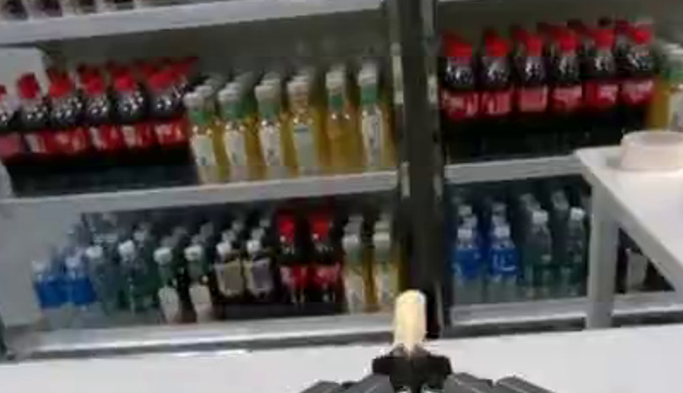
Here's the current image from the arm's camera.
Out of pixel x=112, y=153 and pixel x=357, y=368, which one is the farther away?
pixel x=112, y=153

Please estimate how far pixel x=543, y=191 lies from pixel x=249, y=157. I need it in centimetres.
67 centimeters

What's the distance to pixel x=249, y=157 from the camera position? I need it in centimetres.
123 centimeters

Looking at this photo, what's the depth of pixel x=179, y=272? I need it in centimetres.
133 centimeters

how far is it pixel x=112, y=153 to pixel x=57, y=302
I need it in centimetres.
38 centimeters

